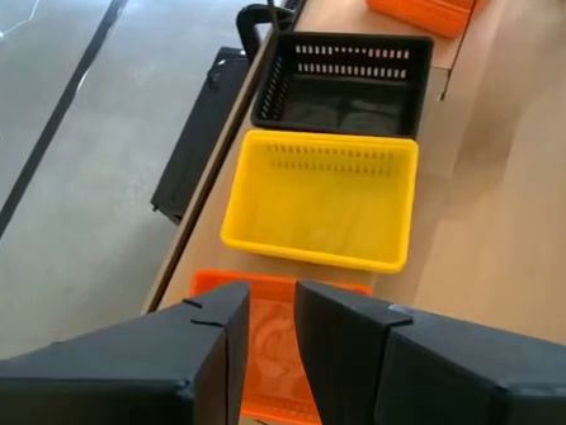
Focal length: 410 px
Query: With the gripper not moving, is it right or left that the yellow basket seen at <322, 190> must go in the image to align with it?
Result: left
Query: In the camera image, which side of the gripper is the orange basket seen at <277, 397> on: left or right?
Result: right
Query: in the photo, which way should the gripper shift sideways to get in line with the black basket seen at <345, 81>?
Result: right
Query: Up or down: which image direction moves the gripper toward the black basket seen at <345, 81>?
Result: up
